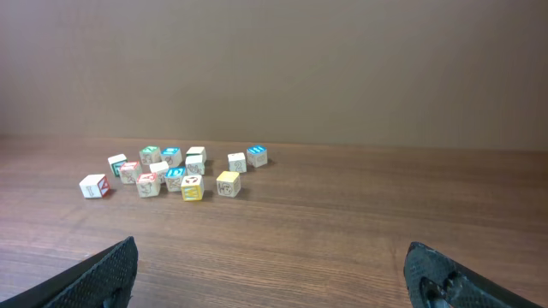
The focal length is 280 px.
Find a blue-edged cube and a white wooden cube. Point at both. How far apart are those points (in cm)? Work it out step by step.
Blue-edged cube: at (175, 174), depth ≈ 47.2 cm
White wooden cube: at (147, 180), depth ≈ 46.1 cm
Offset across the image ≈ 4.5 cm
Depth offset = 47.2 - 46.1 = 1.1 cm
Distance = √(offset across the image² + depth offset²) = √(4.5² + 1.1²) = 4.6 cm
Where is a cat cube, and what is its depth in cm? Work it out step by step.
Pixel: (94, 185)
Opposite edges: (93, 174), (95, 197)
Size in pixels = √((95 - 93)² + (197 - 174)²) = 23 px
Physical size ≈ 3.9 cm
Depth = focal length × physical size / size in pixels = 280 × 3.9 / 23 = 47.5 cm
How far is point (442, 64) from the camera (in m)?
0.514
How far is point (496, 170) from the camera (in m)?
0.487
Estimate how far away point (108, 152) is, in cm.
64.8
